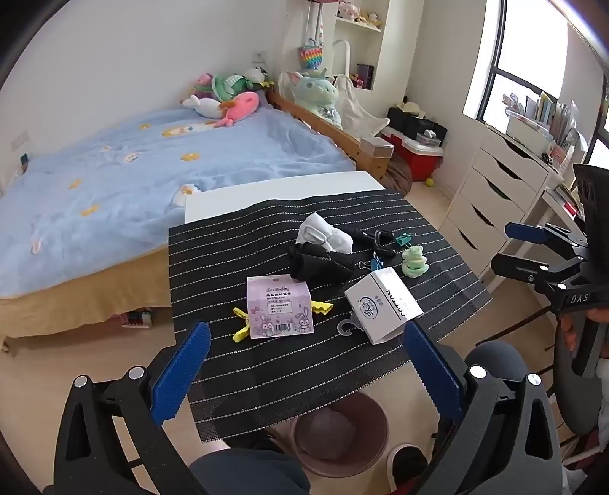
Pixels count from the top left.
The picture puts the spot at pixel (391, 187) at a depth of 1.306 meters.
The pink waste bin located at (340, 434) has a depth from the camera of 0.491 meters.
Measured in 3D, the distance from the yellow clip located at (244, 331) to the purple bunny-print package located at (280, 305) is 0.045 meters.
